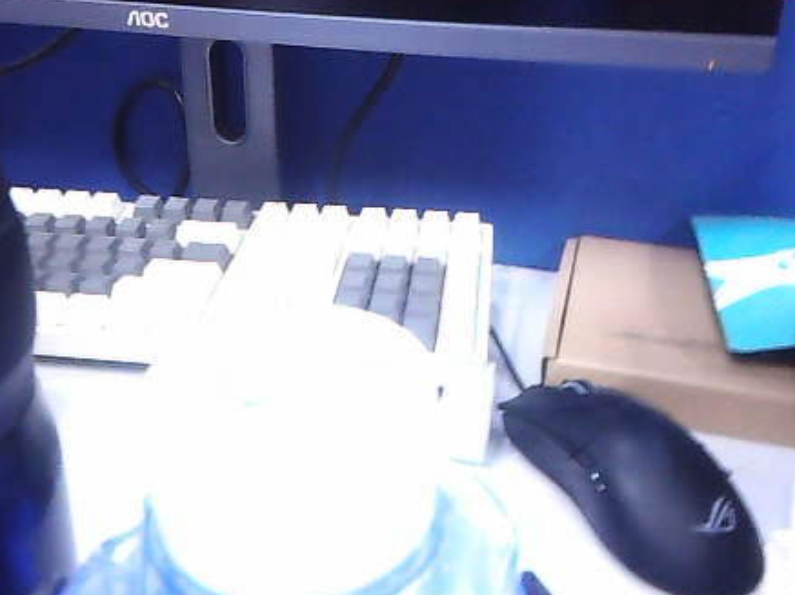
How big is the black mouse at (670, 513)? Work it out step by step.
Actual size ≈ 10.8 cm
Edge pixels: (555, 386), (743, 594)
Apparent size = √((743 - 555)² + (594 - 386)²) = 280 px
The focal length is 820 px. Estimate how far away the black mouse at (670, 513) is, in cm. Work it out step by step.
Distance = focal length · actual size / apparent size = 820 · 10.8 / 280 = 31.6 cm
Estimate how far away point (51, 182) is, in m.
0.67
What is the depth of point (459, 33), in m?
0.40
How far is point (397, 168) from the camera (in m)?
0.57
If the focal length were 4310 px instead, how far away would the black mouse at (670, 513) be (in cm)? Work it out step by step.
Distance = focal length · actual size / apparent size = 4310 · 10.8 / 280 = 166.2 cm
